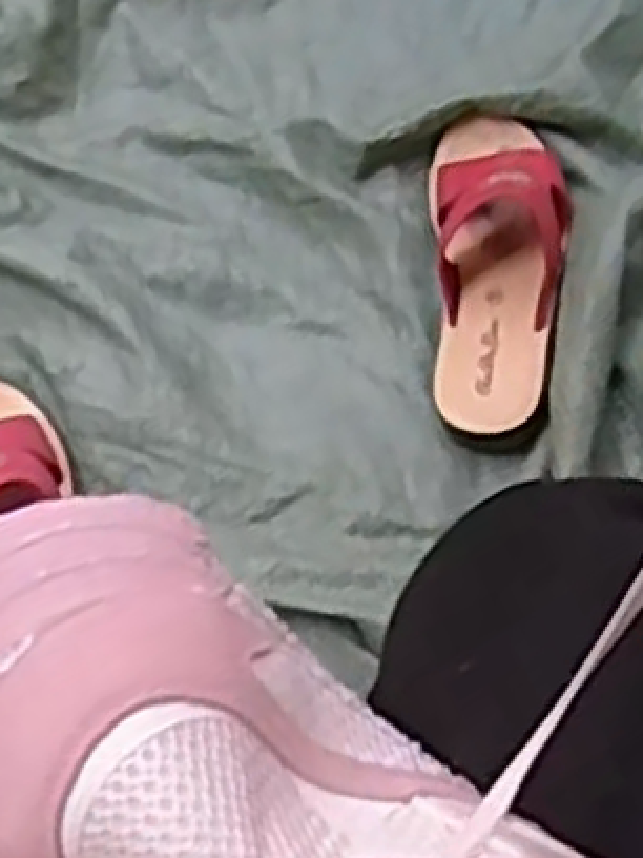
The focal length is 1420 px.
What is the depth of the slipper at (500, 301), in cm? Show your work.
Edge pixels: (498, 118), (498, 449)
Physical size across the view ≈ 20.2 cm
Size in the image = 449 − 118 = 331 px
Distance = focal length × physical size / size in the image = 1420 × 20.2 / 331 = 86.7 cm
